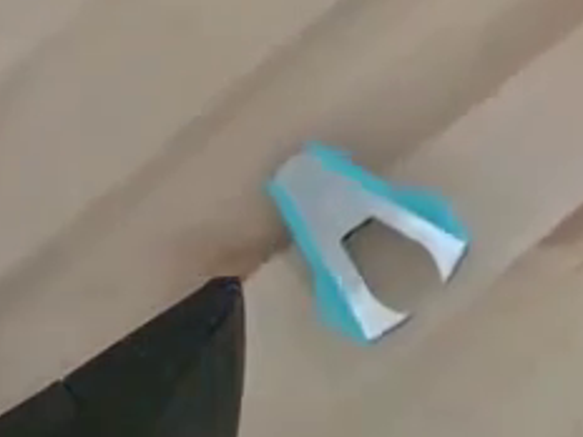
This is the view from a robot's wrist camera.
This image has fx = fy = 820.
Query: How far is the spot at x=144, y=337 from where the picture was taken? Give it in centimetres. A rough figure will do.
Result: Around 9 centimetres
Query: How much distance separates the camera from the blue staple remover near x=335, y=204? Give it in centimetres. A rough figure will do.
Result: Around 23 centimetres
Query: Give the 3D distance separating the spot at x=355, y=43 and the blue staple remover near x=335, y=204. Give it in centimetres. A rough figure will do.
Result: Around 5 centimetres
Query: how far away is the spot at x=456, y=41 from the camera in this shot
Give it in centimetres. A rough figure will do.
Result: Around 24 centimetres
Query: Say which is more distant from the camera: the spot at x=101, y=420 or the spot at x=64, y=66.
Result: The spot at x=64, y=66
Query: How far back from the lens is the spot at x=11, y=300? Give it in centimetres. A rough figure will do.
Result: Around 24 centimetres
